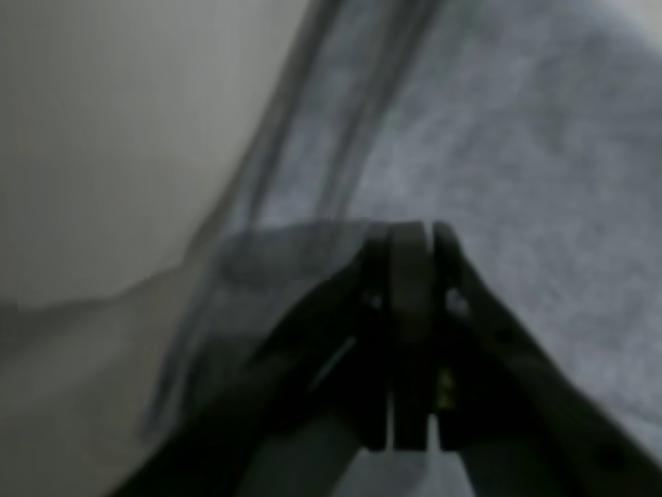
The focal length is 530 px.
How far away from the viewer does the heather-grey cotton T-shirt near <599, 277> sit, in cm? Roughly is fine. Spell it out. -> thirteen centimetres
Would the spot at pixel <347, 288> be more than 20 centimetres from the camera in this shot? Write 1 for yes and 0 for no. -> 0
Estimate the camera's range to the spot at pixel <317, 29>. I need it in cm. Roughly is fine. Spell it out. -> thirteen centimetres
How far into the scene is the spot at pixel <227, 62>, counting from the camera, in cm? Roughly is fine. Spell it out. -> thirteen centimetres
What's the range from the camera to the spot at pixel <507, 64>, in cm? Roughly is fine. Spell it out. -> twelve centimetres
